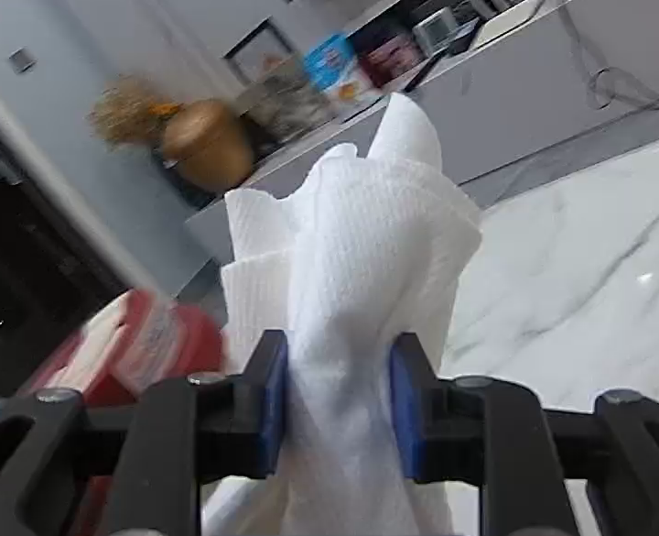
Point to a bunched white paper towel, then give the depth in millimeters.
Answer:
[363, 265], 137 millimeters

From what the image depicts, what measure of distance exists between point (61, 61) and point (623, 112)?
233.3cm

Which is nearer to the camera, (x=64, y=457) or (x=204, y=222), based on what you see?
(x=64, y=457)

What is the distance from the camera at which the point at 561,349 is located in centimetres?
37.4

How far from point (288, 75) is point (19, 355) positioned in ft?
6.032

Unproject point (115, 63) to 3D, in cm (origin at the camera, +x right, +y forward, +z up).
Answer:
(-93.5, 279.9, 86.9)

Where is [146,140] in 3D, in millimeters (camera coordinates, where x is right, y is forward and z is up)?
(-744, 2698, 506)

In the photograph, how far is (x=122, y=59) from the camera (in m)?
2.753

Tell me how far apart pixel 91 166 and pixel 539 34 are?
2.025 meters

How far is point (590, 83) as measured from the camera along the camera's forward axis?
146.7 cm

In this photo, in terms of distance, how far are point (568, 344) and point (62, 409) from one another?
0.336 m

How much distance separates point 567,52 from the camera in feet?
4.745

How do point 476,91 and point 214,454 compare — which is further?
point 476,91

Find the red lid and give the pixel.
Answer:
(144, 338)

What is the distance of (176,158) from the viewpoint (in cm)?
253.3

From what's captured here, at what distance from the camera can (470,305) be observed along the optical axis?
1.595ft

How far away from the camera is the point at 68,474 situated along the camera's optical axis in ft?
0.261

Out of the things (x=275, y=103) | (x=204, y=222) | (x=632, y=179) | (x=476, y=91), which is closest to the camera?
(x=632, y=179)

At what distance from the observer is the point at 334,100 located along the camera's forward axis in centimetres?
205.2
